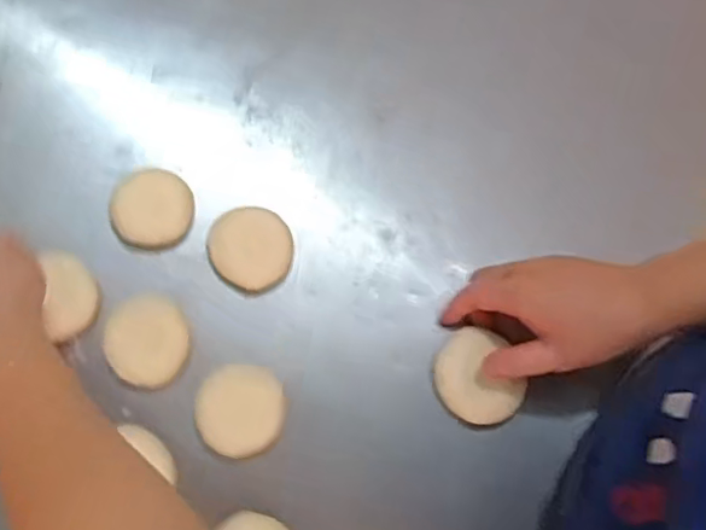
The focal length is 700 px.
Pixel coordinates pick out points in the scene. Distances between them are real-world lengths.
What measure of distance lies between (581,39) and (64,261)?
0.55 m

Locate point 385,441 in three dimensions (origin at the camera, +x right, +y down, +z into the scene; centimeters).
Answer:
(2.0, 13.5, 57.5)

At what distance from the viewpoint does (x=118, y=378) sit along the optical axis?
541 mm

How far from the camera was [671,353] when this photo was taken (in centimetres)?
50.2

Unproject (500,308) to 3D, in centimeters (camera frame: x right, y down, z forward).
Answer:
(10.3, 3.0, 55.2)

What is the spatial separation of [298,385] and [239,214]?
148 millimetres

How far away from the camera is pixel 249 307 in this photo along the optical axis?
57.6 centimetres

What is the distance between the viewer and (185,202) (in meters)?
0.57

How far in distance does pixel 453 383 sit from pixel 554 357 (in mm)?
85

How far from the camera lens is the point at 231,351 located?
566 millimetres

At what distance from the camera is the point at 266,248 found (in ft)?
1.92

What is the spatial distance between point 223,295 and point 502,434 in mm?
243

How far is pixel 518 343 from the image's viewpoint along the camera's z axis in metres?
0.57

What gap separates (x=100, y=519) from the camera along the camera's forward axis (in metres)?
0.33

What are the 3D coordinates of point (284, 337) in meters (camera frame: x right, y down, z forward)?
(-0.060, 0.058, 0.578)

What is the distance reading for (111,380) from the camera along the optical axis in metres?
0.54
